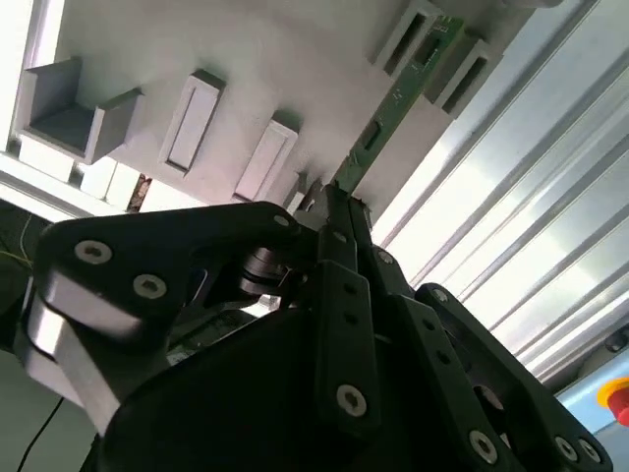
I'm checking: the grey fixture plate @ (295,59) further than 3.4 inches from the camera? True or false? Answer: True
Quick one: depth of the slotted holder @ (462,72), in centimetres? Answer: 18.5 centimetres
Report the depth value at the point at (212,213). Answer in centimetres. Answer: 10.4 centimetres
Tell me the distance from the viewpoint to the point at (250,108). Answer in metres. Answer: 0.219 metres
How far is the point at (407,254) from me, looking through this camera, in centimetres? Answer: 27.7 centimetres
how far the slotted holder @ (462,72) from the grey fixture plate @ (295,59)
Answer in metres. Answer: 0.085 metres
